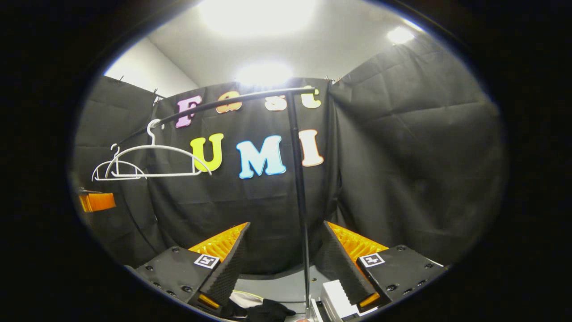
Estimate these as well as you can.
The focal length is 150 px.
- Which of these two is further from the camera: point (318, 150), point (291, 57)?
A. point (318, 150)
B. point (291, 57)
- B
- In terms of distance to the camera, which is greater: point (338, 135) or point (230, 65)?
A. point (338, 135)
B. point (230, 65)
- B
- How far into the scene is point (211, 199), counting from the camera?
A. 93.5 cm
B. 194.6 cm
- A
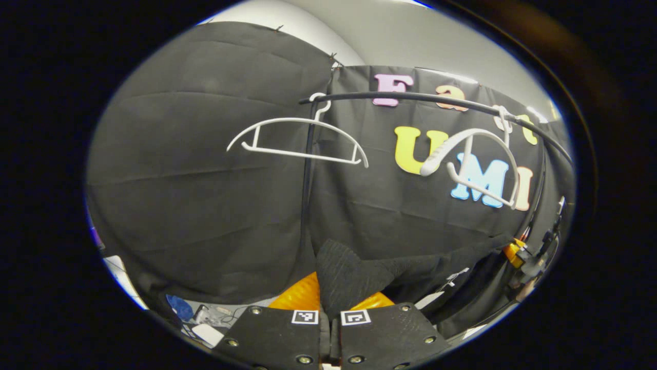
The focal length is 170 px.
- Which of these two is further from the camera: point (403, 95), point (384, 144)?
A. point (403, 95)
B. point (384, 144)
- B
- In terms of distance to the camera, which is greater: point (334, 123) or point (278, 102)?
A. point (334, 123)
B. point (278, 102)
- A
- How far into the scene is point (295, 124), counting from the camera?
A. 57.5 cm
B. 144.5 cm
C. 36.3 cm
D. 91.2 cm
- D
